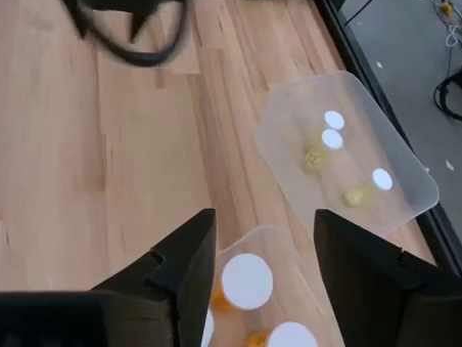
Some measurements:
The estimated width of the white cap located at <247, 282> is 4 cm.
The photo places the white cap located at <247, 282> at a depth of 28 cm.
